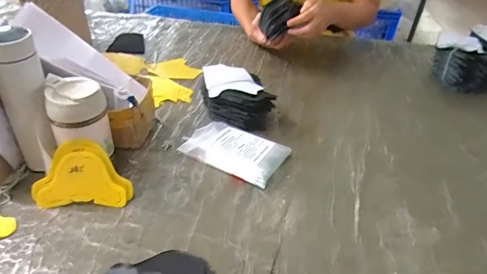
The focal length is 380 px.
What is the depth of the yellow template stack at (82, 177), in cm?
56.7
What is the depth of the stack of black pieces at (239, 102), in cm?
77.5
